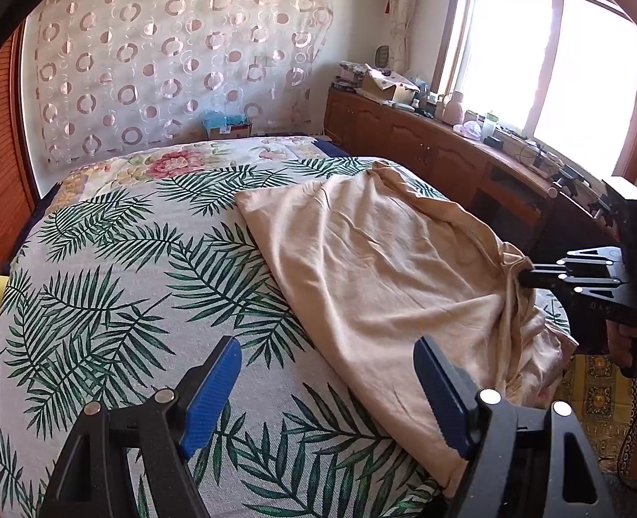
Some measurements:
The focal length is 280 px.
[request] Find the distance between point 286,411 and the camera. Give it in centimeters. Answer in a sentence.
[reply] Point 286,411 appears at a camera distance of 15.1 cm.
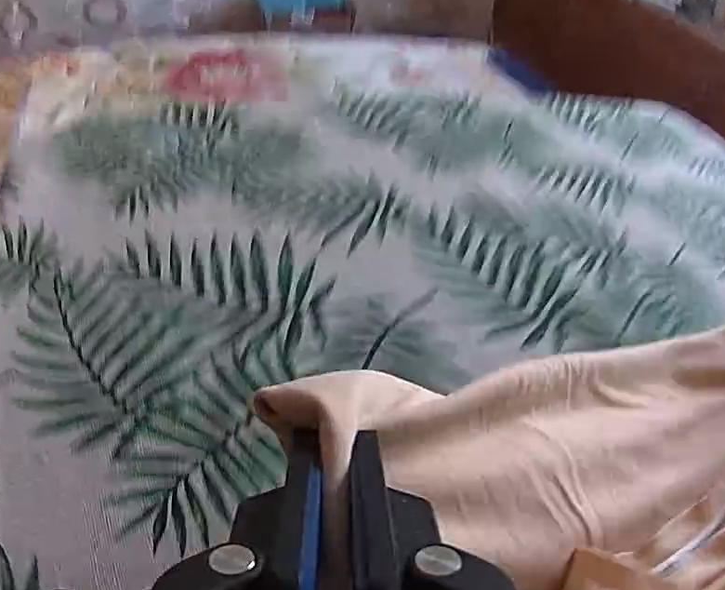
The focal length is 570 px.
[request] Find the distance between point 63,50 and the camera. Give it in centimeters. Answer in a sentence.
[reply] Point 63,50 appears at a camera distance of 168.6 cm.
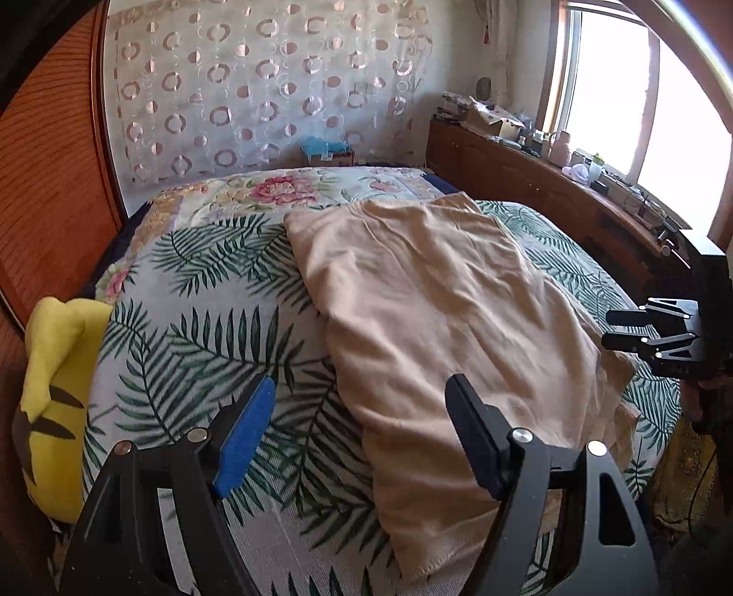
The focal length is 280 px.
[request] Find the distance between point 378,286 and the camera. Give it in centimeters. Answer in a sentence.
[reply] Point 378,286 appears at a camera distance of 24.1 cm.
